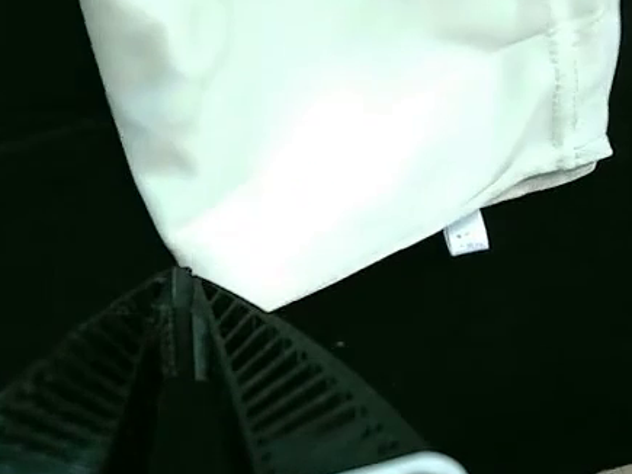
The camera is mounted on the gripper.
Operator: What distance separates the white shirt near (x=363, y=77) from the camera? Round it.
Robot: Roughly 24 centimeters from the viewpoint.
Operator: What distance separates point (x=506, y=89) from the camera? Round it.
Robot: Roughly 24 centimeters from the viewpoint.
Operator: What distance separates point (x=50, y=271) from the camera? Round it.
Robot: Roughly 25 centimeters from the viewpoint.
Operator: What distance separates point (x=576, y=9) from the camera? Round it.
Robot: Roughly 24 centimeters from the viewpoint.
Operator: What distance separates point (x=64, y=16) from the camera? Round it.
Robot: Roughly 23 centimeters from the viewpoint.
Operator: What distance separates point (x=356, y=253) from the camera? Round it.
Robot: Roughly 24 centimeters from the viewpoint.
